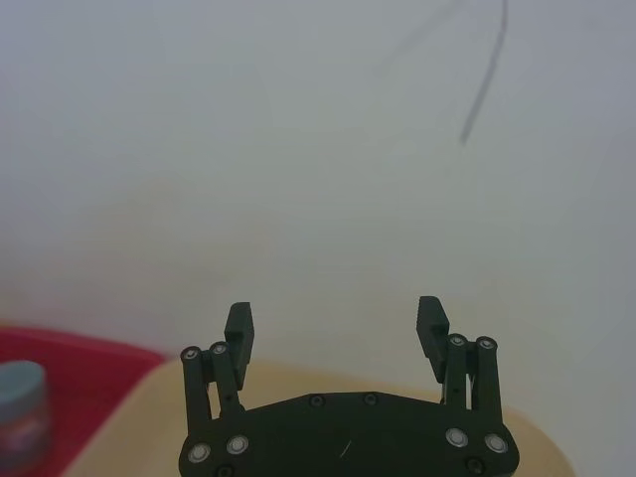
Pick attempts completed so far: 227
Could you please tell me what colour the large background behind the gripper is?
Whitish or pale grey

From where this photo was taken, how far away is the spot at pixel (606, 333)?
The depth is 27.2 centimetres.

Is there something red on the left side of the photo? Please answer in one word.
Yes

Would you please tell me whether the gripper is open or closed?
The gripper is open.

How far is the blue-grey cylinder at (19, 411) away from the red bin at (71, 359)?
~8.0 centimetres

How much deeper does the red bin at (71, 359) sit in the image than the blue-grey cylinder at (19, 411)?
Looks like 7.8 centimetres.

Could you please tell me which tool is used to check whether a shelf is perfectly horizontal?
A spirit level

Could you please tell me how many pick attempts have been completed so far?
227 pick attempts

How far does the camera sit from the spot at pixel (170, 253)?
The spot at pixel (170, 253) sits about 34.6 centimetres away.

